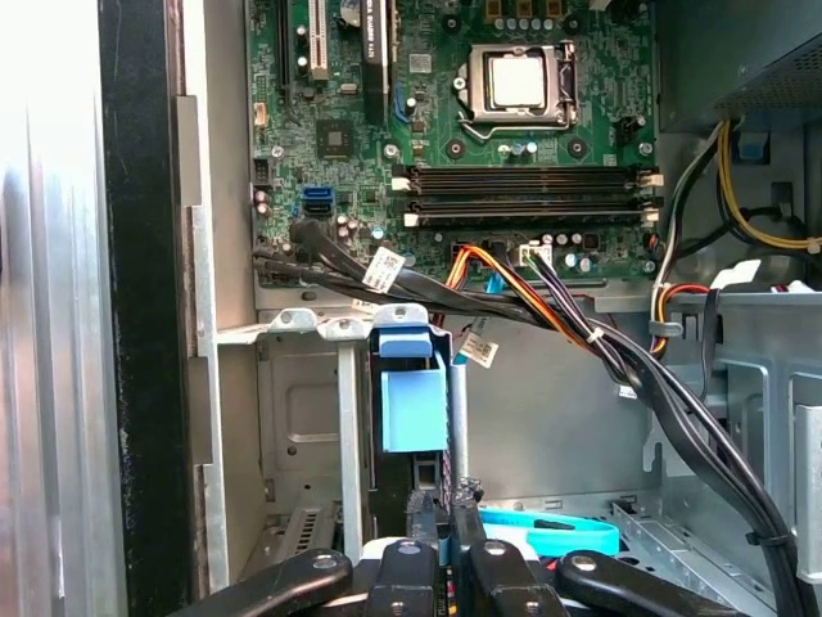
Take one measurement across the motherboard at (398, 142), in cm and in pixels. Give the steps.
Actual span ~ 24.3 cm
Endpoints: (252, 142), (654, 142)
Span in pixels = 654 - 252 = 402 px
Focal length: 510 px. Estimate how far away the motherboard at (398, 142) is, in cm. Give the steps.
Depth = focal length * actual span / span in pixels = 510 * 24.3 / 402 = 30.8 cm
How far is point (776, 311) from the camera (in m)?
0.220
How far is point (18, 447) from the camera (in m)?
0.306
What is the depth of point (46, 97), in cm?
30.1
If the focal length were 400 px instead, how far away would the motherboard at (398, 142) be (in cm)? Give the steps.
Depth = focal length * actual span / span in pixels = 400 * 24.3 / 402 = 24.2 cm
